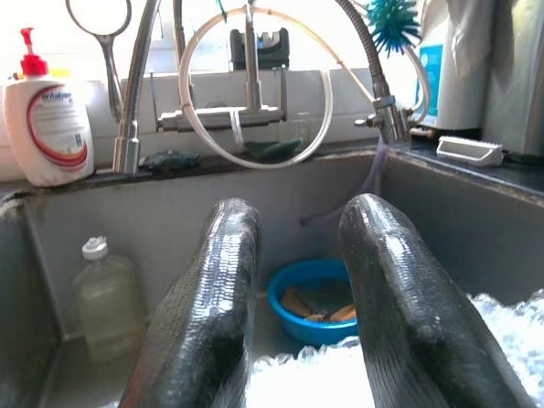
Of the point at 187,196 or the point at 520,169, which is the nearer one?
the point at 520,169

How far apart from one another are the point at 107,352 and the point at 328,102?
19.24 inches

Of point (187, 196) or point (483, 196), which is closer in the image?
point (483, 196)

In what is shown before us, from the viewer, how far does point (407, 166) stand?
1.744 feet

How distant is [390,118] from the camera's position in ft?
1.362

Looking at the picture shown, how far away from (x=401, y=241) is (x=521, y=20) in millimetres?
510

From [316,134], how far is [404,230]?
53.2cm

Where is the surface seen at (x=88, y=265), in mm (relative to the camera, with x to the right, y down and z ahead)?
(-231, 78, 462)

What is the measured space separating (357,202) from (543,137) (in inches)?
18.25

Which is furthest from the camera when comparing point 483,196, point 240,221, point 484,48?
point 484,48

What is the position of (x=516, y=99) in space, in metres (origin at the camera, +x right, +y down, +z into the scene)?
(0.306, -0.131, 0.450)

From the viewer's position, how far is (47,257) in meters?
0.492

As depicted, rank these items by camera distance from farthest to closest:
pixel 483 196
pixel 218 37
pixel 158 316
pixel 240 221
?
pixel 218 37 > pixel 483 196 > pixel 240 221 > pixel 158 316

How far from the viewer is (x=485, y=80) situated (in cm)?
49.3

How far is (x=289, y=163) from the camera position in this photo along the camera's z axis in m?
0.545

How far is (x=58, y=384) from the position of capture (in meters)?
0.453

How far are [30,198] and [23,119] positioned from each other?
10.0cm

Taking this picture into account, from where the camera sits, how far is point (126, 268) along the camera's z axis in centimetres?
49.2

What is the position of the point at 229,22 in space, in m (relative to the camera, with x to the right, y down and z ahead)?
(-0.062, -0.263, 0.524)

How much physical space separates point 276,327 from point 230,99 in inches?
13.77

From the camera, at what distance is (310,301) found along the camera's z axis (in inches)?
21.53

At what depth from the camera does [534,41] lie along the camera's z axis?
42.1 cm

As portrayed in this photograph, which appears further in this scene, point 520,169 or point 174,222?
point 174,222
